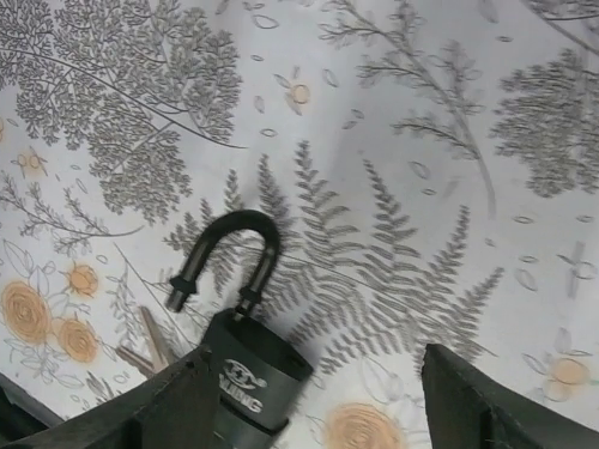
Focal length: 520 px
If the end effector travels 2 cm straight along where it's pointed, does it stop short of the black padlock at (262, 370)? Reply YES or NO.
YES

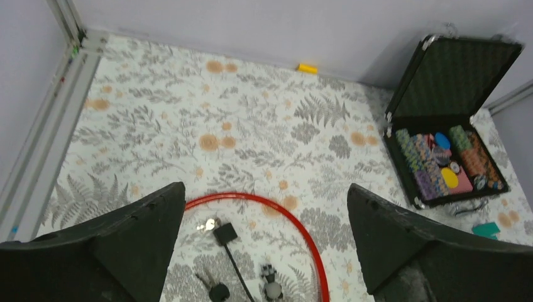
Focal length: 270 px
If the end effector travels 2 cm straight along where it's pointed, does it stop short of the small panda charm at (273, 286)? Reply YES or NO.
YES

